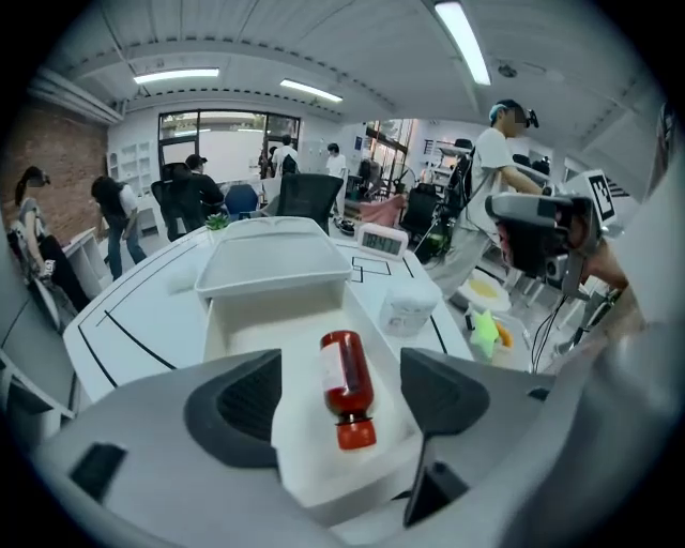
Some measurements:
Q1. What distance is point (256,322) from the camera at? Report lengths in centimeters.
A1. 19.9 cm

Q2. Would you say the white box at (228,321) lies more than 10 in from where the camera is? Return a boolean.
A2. False

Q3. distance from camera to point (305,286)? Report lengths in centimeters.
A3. 20.7 cm

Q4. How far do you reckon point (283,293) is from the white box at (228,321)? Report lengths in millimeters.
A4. 81 mm

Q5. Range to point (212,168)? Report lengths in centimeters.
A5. 266.4 cm

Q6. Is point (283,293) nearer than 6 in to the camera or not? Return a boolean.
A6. False

